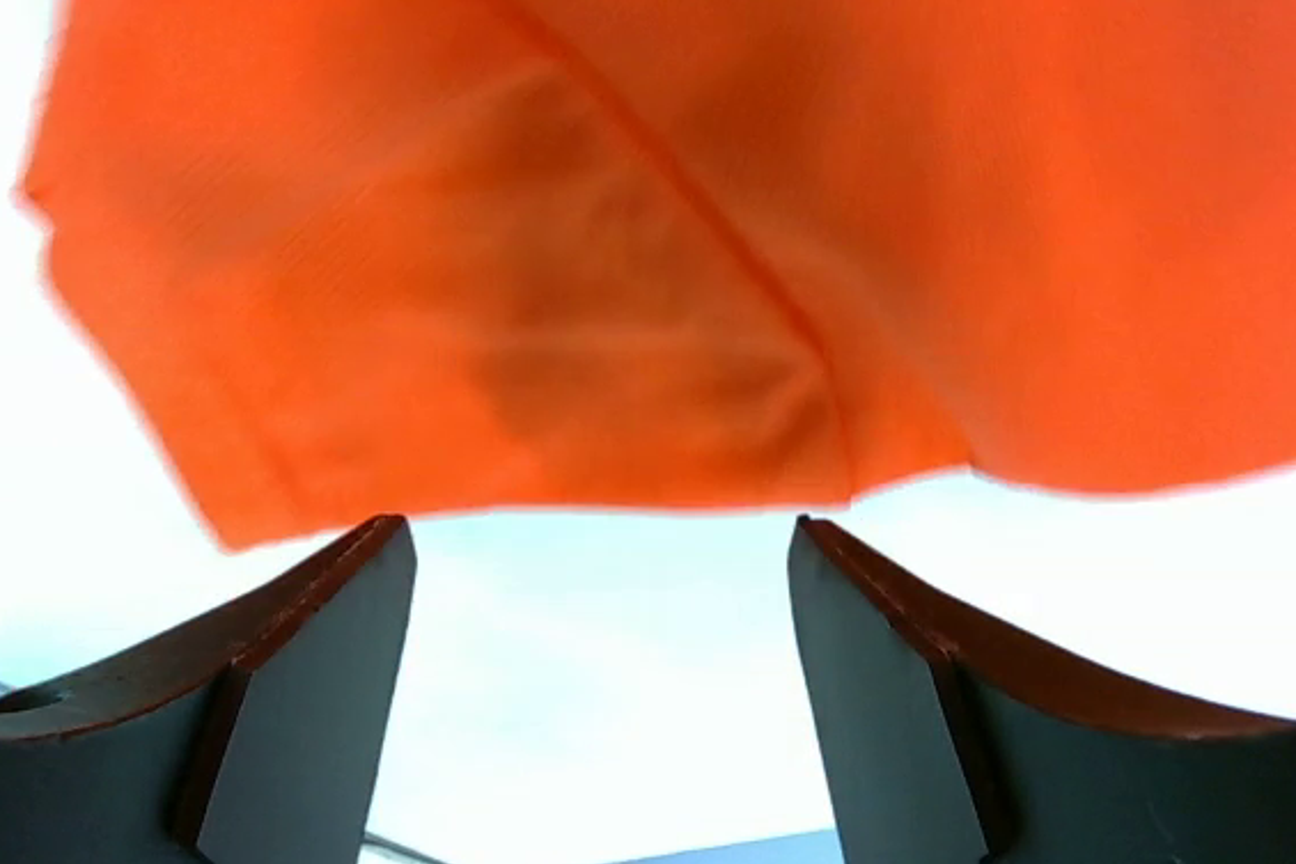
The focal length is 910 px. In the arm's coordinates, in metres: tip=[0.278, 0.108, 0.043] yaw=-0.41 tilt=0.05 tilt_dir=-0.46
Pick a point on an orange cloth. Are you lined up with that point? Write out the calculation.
Orange cloth: pixel (478, 182)
Going straight down, the gripper lands at: (586, 369)
Error right in the image ≈ -0.017 m
Error up in the image ≈ 0.043 m
Image right, in the arm's axes = (cos(yaw), sin(yaw)) = (cos(-0.41), sin(-0.41)) = (0.917, -0.399)
Image up, in the arm's axes = (-sin(yaw), cos(yaw)) = (0.399, 0.917)
Move = error right × image right + error up × image up = -0.017 × (0.917, -0.399) + 0.043 × (0.399, 0.917) = (0.002, 0.046) m
Target = tip + move = (0.278, 0.108) + (0.002, 0.046) = (0.280, 0.154) m
Length of the move = √(0.002² + 0.046²) = 0.046 m
Lined up (within 0.02 m)? 0.046 ≥ 0.02, so no
